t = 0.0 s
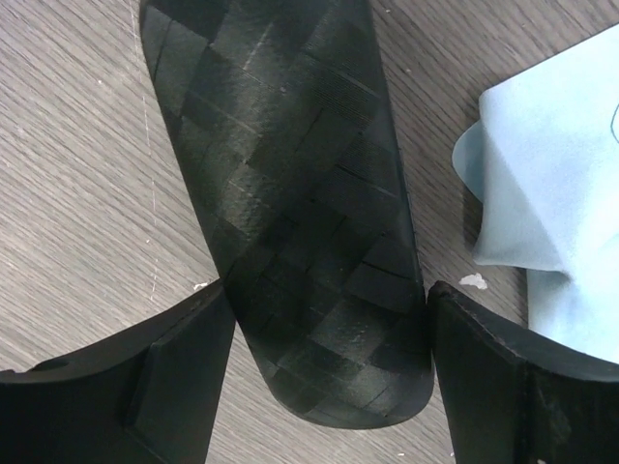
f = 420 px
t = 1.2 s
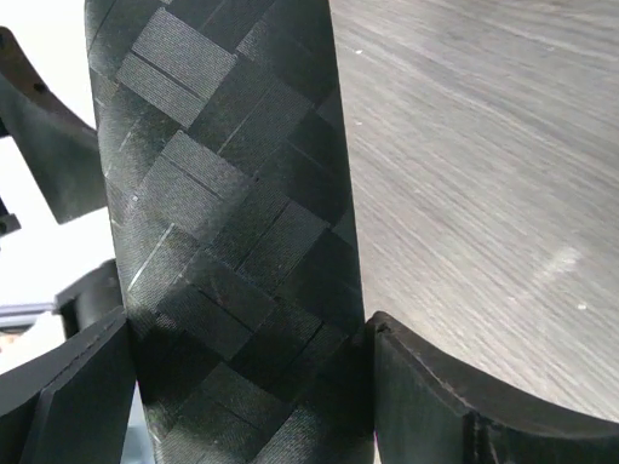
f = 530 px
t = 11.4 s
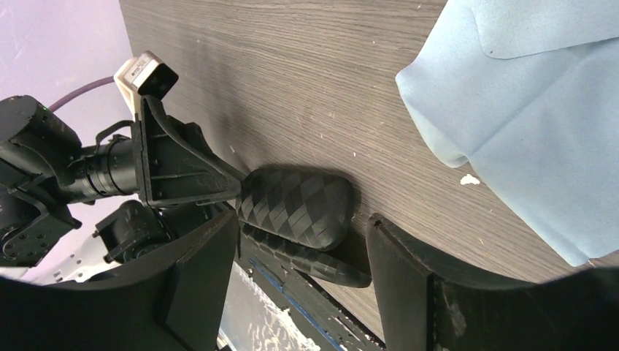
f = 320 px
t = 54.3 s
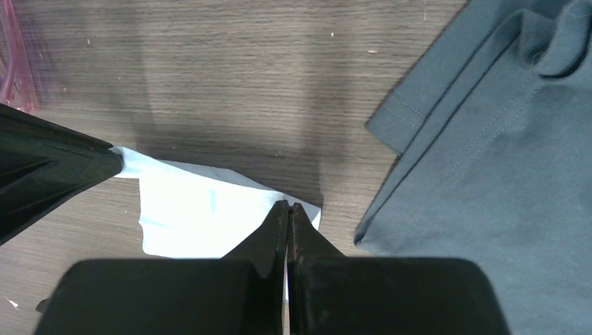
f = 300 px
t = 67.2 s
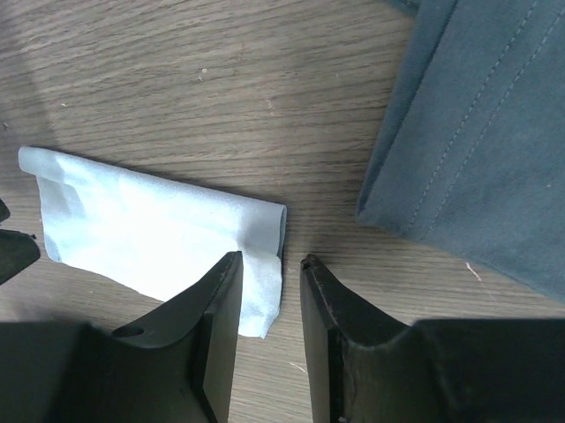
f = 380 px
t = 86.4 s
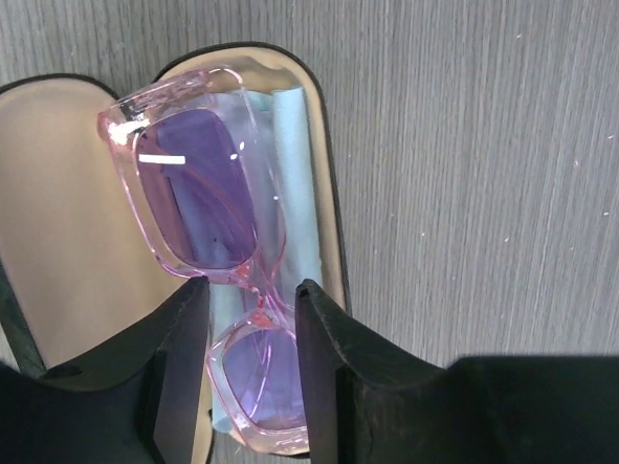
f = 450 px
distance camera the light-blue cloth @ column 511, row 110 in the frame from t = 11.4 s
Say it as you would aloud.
fourteen centimetres
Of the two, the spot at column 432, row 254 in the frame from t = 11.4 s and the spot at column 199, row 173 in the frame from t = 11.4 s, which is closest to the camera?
the spot at column 432, row 254 in the frame from t = 11.4 s
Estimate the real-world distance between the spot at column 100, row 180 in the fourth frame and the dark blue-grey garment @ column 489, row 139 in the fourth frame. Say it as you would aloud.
twenty centimetres
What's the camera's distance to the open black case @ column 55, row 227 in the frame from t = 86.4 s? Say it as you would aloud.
fourteen centimetres
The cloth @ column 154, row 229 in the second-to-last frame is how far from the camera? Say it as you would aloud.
seventeen centimetres
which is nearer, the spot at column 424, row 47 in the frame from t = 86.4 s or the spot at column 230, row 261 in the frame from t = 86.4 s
the spot at column 230, row 261 in the frame from t = 86.4 s
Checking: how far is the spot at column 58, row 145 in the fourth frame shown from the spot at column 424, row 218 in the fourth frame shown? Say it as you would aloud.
nineteen centimetres
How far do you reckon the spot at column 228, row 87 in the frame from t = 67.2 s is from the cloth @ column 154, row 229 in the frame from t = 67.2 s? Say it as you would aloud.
eight centimetres
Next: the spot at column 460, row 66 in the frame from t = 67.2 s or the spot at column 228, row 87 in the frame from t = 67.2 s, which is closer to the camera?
the spot at column 460, row 66 in the frame from t = 67.2 s
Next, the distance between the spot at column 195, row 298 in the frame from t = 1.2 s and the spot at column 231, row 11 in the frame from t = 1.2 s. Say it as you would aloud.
seven centimetres
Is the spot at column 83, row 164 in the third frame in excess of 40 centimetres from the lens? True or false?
false
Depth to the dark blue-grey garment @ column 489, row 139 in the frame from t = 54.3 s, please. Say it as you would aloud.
fourteen centimetres
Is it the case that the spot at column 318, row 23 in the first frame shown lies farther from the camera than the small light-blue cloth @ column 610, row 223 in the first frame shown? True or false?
false
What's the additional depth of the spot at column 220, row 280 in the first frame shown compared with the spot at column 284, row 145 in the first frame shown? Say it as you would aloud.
four centimetres
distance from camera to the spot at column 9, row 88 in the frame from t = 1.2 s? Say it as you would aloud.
twenty-three centimetres
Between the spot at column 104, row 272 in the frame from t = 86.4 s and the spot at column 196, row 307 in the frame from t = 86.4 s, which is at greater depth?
the spot at column 104, row 272 in the frame from t = 86.4 s
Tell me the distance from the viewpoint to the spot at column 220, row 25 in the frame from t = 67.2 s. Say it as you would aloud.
twelve centimetres
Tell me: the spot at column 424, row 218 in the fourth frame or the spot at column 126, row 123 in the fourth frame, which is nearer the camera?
the spot at column 424, row 218 in the fourth frame
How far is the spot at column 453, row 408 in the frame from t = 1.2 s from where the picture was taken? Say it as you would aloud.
eight centimetres
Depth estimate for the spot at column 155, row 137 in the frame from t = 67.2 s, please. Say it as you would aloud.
fifteen centimetres
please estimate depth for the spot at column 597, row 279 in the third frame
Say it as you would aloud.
four centimetres
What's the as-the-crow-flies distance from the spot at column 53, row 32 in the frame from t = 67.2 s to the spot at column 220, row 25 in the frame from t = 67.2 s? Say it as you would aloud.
seven centimetres
